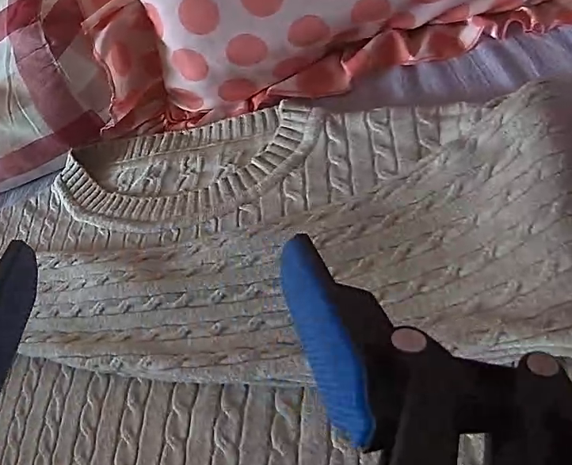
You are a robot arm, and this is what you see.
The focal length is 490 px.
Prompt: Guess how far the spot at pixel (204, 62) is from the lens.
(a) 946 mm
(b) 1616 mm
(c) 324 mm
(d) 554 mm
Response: (c) 324 mm

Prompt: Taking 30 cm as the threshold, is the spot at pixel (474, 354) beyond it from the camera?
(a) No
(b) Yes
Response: (a) No

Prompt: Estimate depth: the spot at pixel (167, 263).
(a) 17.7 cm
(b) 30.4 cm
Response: (b) 30.4 cm

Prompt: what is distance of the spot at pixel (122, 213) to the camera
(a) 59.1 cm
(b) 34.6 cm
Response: (b) 34.6 cm

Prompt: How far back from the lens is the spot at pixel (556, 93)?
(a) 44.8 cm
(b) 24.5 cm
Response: (b) 24.5 cm

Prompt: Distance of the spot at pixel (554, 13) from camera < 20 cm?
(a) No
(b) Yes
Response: (a) No

